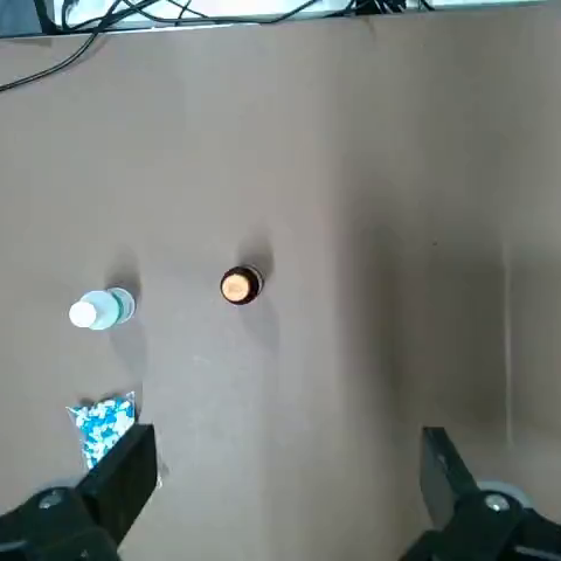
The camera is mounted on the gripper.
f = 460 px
How far is the white bottle displaced sideways from the gripper fingers (cm)? No need to be exact. Tell me briefly.

Probably 24 cm left.

After going 70 cm forward, am I still short of the white bottle? Write 1 for yes and 0 for no.

0

